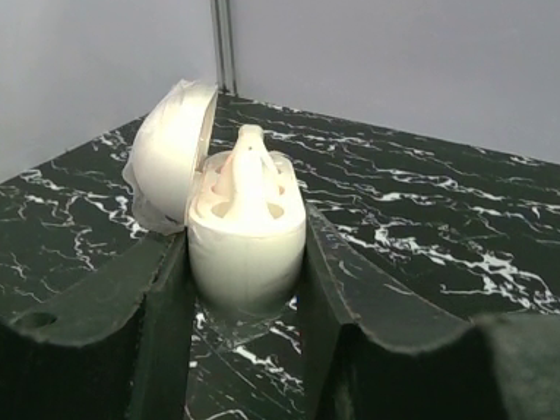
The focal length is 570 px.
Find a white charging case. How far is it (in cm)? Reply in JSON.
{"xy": [236, 198], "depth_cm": 11.1}
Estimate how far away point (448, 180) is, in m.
0.708
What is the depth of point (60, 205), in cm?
71.7
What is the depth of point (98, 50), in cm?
87.4
